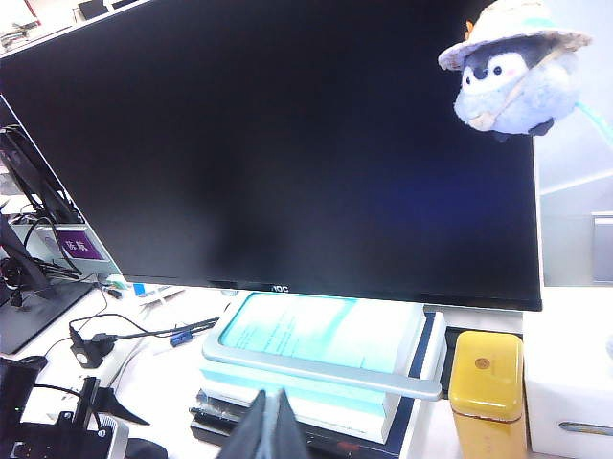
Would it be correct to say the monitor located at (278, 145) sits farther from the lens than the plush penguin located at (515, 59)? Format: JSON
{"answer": "yes"}
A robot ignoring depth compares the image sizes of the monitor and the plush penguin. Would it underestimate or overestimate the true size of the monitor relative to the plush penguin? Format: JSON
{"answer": "underestimate"}
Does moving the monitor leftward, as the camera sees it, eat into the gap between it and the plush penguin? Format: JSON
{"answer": "no"}
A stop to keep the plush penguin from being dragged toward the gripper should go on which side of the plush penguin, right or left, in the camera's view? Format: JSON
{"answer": "left"}
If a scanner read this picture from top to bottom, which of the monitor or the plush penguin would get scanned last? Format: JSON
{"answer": "the monitor"}
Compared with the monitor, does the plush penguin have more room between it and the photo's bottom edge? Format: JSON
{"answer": "yes"}
